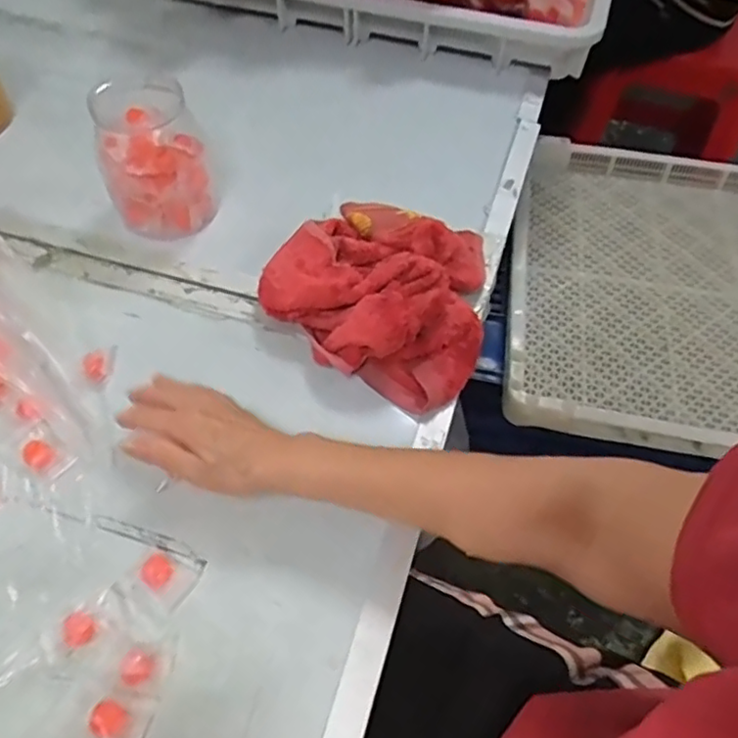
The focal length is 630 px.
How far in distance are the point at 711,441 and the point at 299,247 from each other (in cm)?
52.0

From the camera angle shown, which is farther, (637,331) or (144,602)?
(637,331)

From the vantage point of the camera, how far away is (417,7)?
763mm

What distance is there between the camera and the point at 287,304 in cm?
54.1

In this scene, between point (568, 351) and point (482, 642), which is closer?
point (482, 642)

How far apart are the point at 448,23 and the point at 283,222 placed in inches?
14.63

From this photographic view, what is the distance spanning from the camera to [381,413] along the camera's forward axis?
20.68 inches

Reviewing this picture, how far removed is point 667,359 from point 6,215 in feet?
2.58

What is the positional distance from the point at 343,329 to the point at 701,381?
52.8cm

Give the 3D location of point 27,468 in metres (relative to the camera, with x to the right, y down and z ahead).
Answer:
(-0.265, 0.077, 0.488)

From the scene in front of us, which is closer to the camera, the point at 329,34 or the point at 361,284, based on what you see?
the point at 361,284

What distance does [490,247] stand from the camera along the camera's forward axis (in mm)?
625

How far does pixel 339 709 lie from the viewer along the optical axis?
0.40m

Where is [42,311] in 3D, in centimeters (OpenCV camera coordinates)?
(-29.0, -5.1, 55.9)

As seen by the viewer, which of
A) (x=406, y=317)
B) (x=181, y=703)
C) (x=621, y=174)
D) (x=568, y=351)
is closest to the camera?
(x=181, y=703)

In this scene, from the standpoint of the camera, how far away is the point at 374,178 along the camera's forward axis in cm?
93.2

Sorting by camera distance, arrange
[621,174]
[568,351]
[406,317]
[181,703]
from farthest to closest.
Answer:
[621,174]
[568,351]
[406,317]
[181,703]

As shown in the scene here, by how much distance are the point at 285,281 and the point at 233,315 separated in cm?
6.9

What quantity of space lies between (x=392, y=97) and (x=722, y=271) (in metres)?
0.53

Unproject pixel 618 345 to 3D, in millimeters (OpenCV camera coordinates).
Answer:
(328, -32, 827)

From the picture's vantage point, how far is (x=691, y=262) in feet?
2.97

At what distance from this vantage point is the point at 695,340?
2.728 ft

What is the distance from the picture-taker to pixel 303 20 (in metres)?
0.82
